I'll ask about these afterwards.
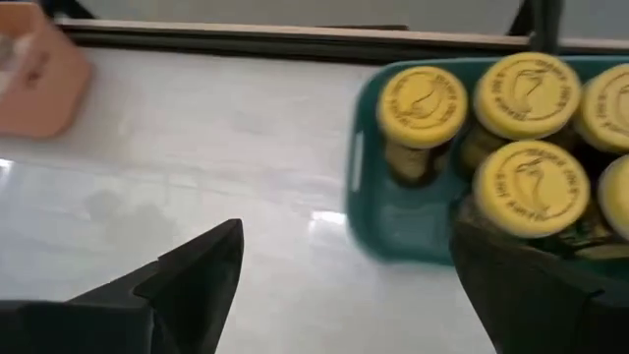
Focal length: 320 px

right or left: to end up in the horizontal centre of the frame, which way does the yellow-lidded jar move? left
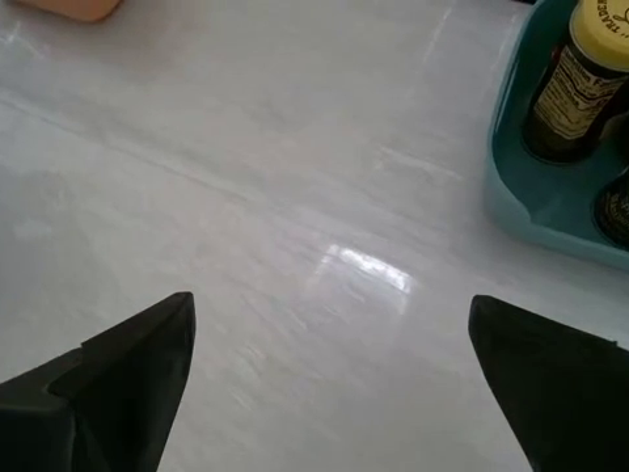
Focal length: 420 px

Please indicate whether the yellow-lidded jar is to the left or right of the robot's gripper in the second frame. right
